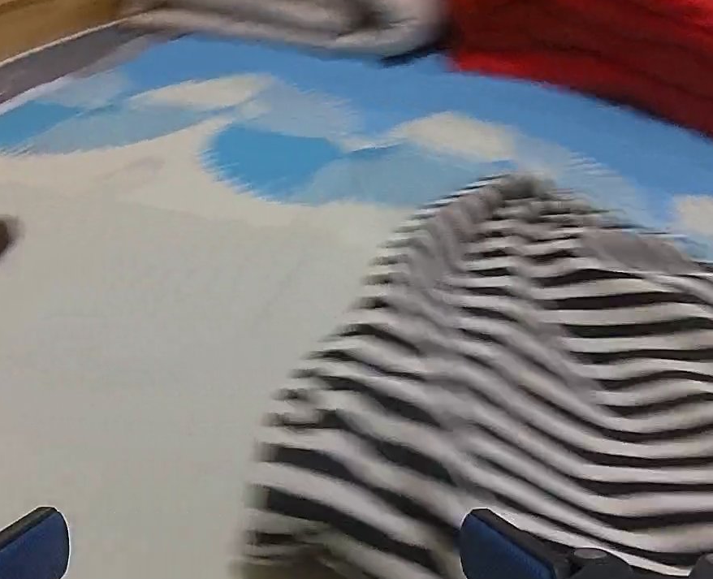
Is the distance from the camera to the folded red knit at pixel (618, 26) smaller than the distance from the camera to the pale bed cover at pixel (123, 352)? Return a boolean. False
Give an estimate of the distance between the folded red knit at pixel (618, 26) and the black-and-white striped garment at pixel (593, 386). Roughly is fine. 778 millimetres
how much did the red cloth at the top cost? i can't tell its price from a photo.
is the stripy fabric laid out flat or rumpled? rumpled
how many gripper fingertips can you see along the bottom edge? two
